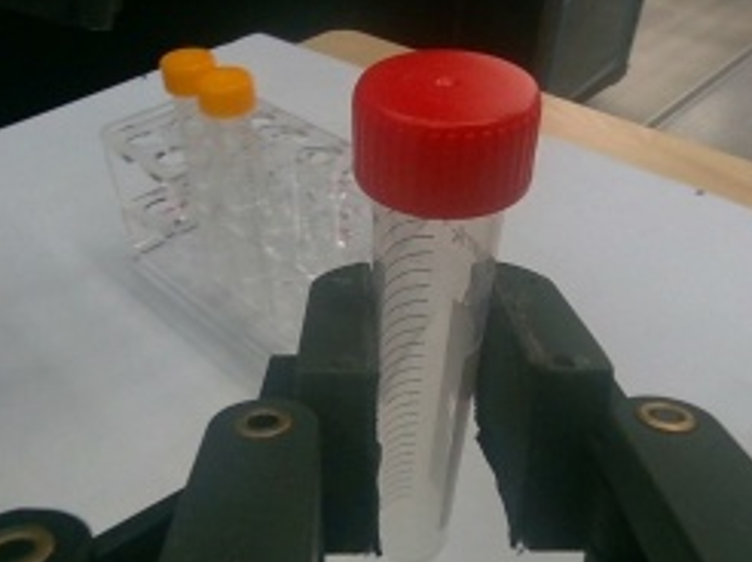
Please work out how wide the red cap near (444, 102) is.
1.8 cm
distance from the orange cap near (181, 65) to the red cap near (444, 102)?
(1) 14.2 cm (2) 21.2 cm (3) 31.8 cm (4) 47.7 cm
2
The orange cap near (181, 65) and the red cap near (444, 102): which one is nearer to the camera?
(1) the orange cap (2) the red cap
2
